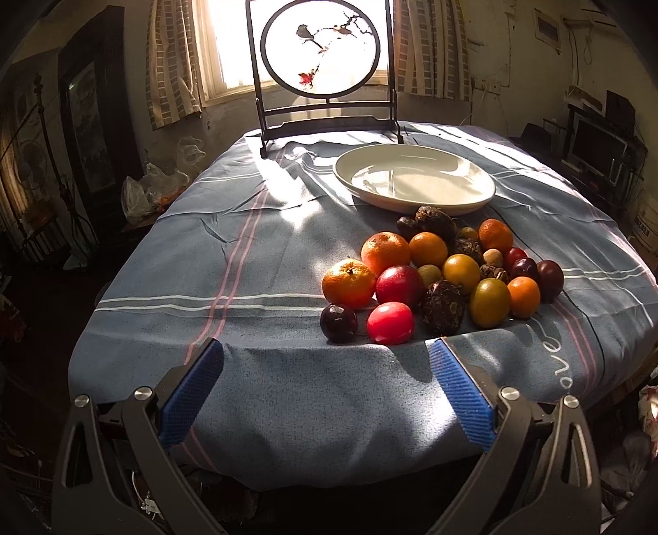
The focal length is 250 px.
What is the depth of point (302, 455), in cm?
11.9
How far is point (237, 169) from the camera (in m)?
0.480
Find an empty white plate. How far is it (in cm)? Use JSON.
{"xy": [415, 179], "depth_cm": 38.2}
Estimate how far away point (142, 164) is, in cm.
118.2
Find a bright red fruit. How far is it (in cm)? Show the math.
Location: (390, 323)
Edges: (390, 301), (390, 345)
Size in the image = 345 − 301 = 44 px
Real size ≈ 3.0 cm
Distance = focal length × real size / size in the image = 250 × 3.0 / 44 = 17.0 cm
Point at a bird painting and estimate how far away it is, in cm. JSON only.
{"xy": [325, 53], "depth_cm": 45.5}
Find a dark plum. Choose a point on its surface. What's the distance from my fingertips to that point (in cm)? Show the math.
Where the fingertips would meet: at (326, 336), depth ≈ 13.1 cm
Dark plum: at (338, 323), depth ≈ 17.4 cm
Forward = object depth − fingertip depth = 17.4 − 13.1 = 4.3 cm
Right of the fingertips ≈ 0.9 cm
Down from the fingertips ≈ 0.2 cm
Distance = √(forward² + right² + down²) = √(4.3² + 0.9² + 0.2²) = 4.4 cm
